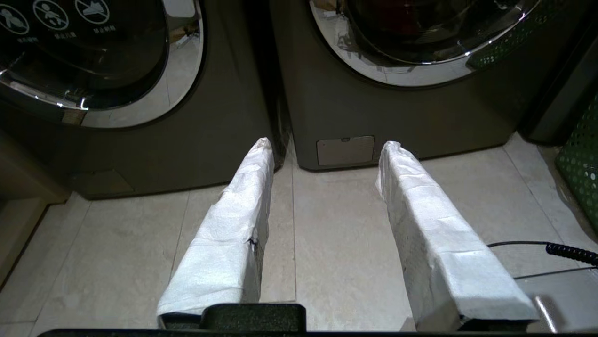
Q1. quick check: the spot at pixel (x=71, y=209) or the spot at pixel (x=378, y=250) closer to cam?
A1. spot at pixel (x=378, y=250)

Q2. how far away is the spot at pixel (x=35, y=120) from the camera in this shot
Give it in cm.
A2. 75.2

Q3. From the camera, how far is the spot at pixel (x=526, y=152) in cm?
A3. 96.1

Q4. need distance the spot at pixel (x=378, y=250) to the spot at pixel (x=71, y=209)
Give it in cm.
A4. 99.1

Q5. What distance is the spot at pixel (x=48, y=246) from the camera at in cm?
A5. 94.6

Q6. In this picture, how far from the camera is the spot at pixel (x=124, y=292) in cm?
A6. 83.0

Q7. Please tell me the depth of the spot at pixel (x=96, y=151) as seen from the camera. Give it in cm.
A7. 83.8

